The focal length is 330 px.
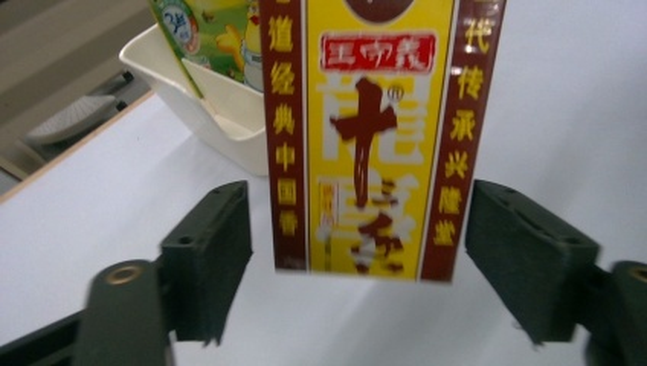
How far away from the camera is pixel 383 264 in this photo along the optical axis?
0.292 ft

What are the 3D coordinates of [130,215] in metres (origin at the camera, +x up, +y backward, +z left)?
(-0.027, -0.270, 0.159)

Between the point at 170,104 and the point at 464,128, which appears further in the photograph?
the point at 170,104

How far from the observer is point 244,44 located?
0.755 feet

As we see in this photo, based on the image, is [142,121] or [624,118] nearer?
[624,118]

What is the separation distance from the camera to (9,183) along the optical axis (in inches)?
43.52

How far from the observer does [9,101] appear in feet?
3.44

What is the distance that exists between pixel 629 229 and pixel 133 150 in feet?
1.27

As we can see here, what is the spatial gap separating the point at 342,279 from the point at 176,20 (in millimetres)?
221

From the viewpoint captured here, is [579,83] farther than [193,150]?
No

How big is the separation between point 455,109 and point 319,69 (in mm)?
32

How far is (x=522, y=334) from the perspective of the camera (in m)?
0.15

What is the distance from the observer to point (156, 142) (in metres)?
0.33

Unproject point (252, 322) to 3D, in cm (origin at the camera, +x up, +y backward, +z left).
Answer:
(-7.9, -18.7, 4.1)

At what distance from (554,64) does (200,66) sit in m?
0.28

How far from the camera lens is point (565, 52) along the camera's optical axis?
25.9cm

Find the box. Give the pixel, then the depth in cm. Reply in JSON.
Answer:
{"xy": [366, 145], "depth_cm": 7.9}

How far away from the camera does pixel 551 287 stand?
6.6 cm
